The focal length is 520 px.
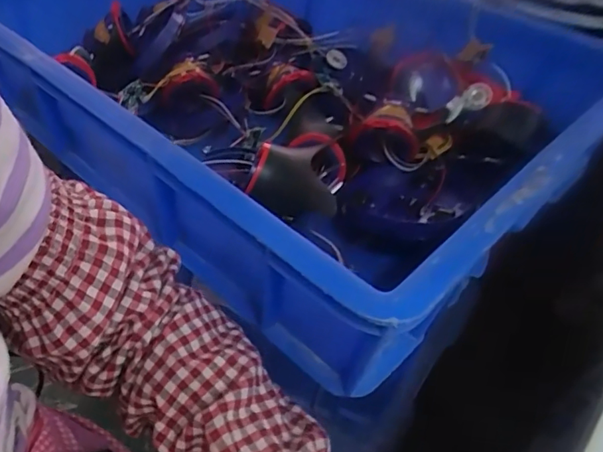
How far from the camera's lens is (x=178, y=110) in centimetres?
57.3

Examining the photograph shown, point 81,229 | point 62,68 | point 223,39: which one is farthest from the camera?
point 223,39

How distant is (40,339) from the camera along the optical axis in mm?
273

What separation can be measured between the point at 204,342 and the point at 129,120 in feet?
0.58

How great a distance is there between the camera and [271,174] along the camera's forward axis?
45.6 centimetres

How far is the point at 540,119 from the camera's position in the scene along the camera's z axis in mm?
550

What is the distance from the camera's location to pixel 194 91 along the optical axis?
574 millimetres

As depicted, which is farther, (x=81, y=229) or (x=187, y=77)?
(x=187, y=77)

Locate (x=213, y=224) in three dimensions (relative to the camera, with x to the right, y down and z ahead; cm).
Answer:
(-6.4, -0.1, 36.7)

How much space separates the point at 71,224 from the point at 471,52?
0.46 m

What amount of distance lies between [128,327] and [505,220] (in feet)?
0.83

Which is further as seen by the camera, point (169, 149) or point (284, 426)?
point (169, 149)

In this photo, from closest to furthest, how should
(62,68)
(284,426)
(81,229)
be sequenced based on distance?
(81,229)
(284,426)
(62,68)

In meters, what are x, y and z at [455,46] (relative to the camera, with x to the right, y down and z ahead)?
(0.168, -0.203, 0.655)

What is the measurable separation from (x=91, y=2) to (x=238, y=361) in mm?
488

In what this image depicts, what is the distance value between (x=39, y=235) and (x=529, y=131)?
17.80 inches

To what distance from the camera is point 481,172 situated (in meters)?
0.52

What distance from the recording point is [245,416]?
29.6 cm

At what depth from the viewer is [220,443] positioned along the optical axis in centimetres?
27.3

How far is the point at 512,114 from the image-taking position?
0.55 meters

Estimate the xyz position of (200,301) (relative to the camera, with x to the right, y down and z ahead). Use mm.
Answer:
(-69, 51, 342)

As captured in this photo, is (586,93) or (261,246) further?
(586,93)

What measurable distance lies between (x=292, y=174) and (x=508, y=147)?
21.7cm
